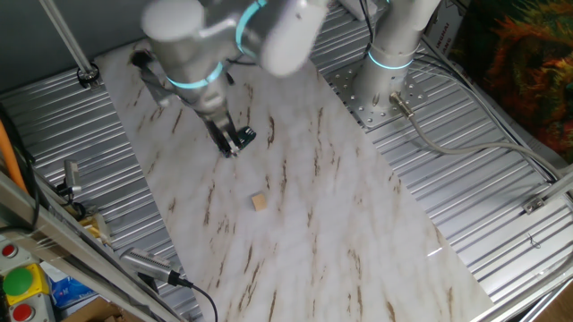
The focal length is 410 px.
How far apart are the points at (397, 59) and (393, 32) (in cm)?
8.8
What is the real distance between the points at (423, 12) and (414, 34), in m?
0.082
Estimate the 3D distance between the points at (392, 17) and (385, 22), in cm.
3.0
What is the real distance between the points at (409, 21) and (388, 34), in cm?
6.8
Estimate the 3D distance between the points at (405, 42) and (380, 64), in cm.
10.0
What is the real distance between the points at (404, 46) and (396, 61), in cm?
5.4
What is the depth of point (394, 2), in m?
0.931
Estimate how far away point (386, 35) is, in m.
1.014
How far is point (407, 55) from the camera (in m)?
1.059
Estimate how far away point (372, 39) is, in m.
1.068
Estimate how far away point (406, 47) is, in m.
1.029
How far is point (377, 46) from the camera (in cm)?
105.8
